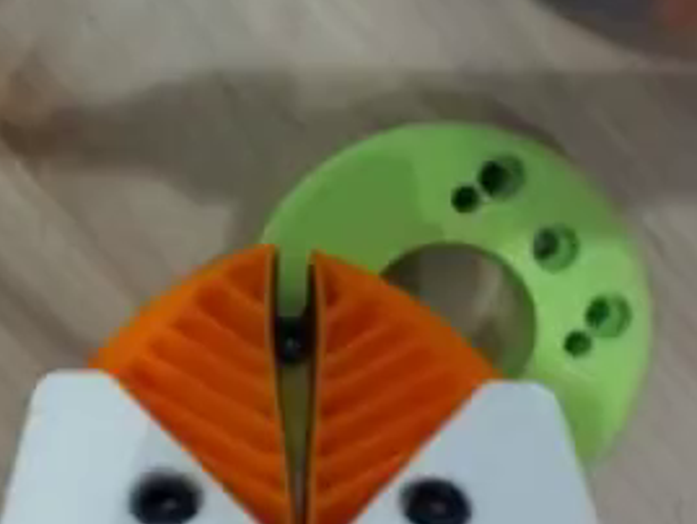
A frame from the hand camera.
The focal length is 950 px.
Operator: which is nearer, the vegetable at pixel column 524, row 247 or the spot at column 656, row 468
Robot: the vegetable at pixel column 524, row 247
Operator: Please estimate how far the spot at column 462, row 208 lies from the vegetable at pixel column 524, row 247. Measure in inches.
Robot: 0.6 in
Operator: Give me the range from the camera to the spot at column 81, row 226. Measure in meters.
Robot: 0.214 m
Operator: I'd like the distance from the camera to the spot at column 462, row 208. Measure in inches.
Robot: 7.9 in
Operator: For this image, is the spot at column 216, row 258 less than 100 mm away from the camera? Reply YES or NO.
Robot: NO
